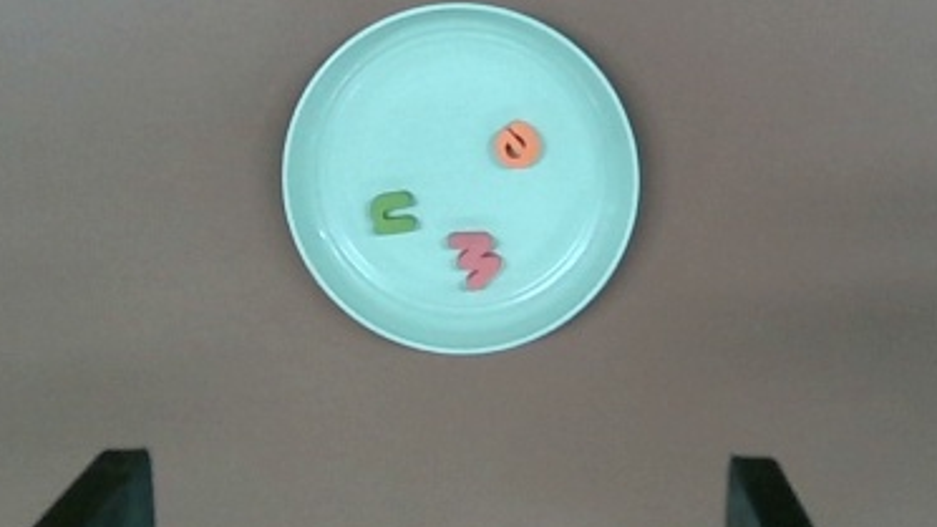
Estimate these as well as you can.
<question>How far must the jaws travel forward to reach the level of the mint-green plate at pixel 401,112?</question>
<answer>About 40.1 centimeters</answer>
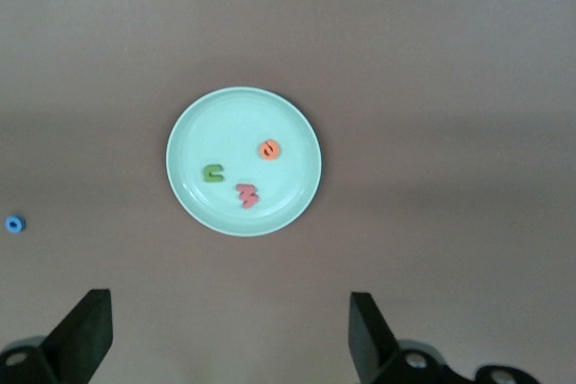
<question>How far must the jaws travel forward to reach the level of the blue plate at pixel 222,131?</question>
<answer>About 37.3 centimeters</answer>
